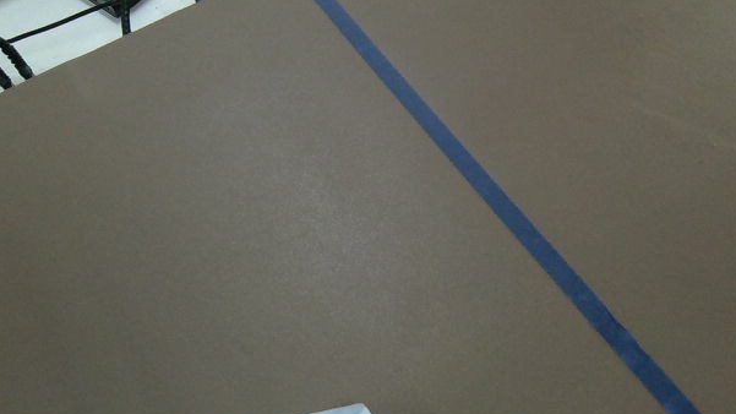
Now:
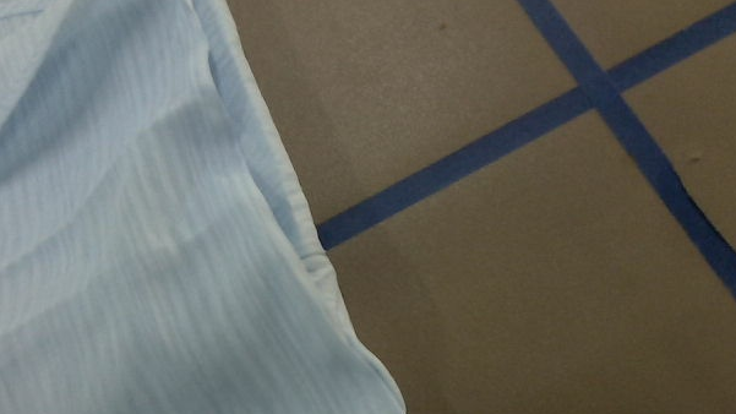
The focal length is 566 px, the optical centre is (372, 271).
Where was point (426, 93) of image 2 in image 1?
out of view
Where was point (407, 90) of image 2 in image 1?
out of view
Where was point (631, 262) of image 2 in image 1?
out of view
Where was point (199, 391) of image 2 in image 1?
out of view
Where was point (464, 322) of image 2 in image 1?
out of view
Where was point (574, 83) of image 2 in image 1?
out of view
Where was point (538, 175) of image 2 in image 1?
out of view
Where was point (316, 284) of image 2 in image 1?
out of view
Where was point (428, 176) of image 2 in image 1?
out of view
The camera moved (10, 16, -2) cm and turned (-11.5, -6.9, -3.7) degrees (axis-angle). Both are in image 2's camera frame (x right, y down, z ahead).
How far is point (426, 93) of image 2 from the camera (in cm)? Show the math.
In image 1: out of view, so can't triangulate
Depth by eye ≈ 20.7 cm
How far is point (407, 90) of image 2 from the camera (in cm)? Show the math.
In image 1: out of view, so can't triangulate
Depth by eye ≈ 20.9 cm
